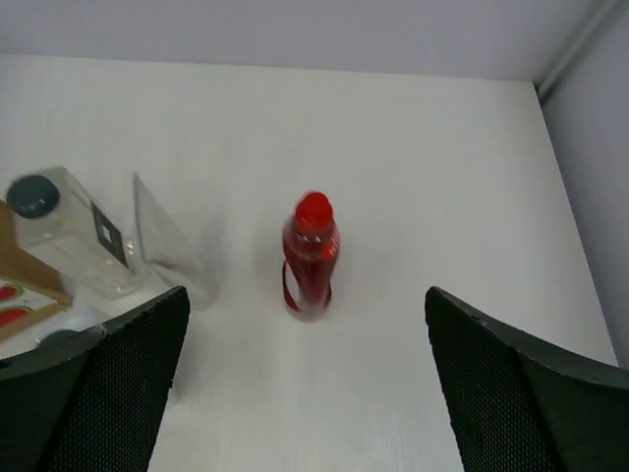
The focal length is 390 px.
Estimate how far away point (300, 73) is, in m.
0.622
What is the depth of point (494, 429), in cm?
9.2
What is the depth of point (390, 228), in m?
0.512
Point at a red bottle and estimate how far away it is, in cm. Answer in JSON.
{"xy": [311, 240], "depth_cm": 30.1}
